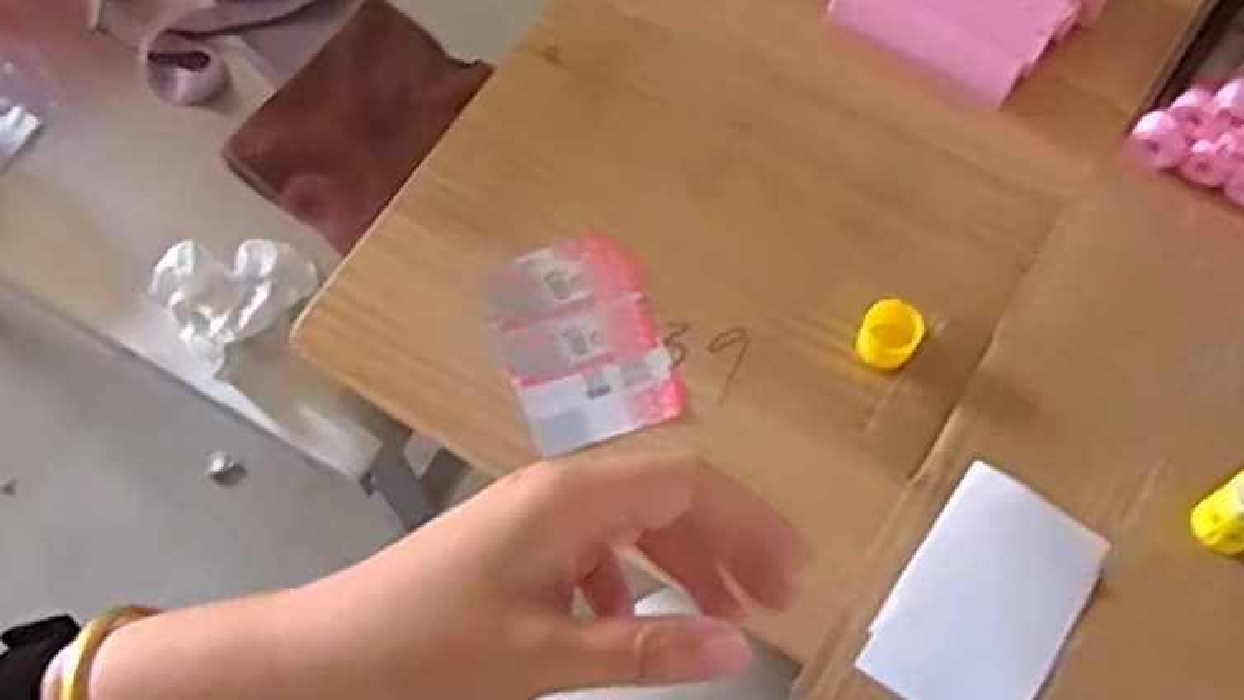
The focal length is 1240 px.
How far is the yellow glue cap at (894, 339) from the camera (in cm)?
67.0
